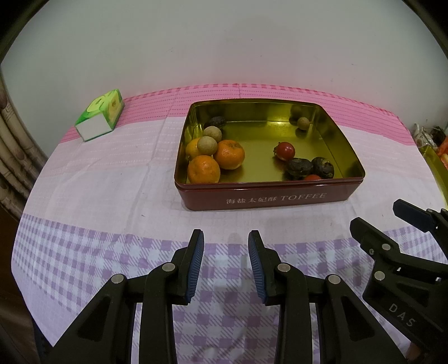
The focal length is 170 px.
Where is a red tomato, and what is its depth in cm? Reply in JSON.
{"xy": [285, 152], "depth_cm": 22.6}
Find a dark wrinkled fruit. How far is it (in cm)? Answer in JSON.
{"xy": [322, 167], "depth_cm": 20.5}
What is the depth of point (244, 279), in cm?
16.0
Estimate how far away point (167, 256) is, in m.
0.17
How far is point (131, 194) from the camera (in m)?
0.22
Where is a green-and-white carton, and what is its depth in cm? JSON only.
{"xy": [98, 119], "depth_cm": 29.0}
